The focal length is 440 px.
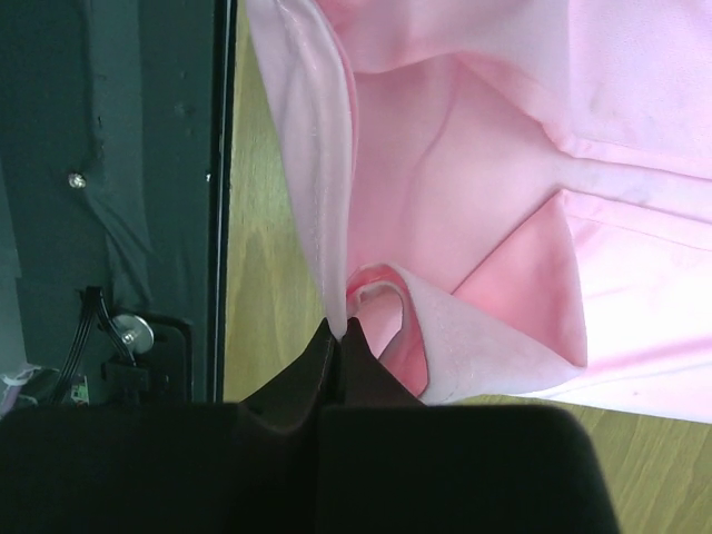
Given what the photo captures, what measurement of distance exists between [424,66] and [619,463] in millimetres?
279

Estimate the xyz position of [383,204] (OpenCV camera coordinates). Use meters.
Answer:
(0.013, -0.036, 0.241)

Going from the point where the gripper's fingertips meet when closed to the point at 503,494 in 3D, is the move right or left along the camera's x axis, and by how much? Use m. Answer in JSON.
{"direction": "right", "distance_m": 0.016}

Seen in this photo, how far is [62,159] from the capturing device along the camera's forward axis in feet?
0.80

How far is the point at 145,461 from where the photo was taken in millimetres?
31

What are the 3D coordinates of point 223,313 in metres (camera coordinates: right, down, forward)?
(-0.085, 0.027, 0.274)

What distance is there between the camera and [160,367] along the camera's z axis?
29.0 centimetres

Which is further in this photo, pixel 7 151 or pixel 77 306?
pixel 77 306

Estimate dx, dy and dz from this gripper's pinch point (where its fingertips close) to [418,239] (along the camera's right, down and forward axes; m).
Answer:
(0.040, -0.036, 0.097)

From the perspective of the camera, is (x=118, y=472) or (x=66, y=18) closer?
(x=118, y=472)

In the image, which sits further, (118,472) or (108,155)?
(108,155)

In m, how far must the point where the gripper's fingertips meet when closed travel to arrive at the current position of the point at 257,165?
0.13

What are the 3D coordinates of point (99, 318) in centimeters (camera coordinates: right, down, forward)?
(-16.8, 3.2, 27.9)

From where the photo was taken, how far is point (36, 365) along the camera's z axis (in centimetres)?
30.0

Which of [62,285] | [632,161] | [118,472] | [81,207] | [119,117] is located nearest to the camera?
[118,472]

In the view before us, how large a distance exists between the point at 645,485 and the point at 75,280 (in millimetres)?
399

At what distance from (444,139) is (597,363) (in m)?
0.16

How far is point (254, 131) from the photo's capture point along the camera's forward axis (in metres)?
0.23

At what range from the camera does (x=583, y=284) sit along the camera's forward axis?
239 millimetres

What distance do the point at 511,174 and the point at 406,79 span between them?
0.07m

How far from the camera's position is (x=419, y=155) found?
0.23 metres

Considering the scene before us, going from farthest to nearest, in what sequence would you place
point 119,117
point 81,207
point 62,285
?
point 62,285 → point 81,207 → point 119,117

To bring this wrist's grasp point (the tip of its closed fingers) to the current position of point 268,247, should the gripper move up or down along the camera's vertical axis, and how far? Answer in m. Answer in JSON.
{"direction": "up", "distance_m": 0.032}

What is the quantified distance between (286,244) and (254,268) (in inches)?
1.03

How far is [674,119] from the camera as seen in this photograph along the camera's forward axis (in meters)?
0.20

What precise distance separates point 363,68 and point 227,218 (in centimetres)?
11.1

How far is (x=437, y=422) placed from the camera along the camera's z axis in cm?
3.3
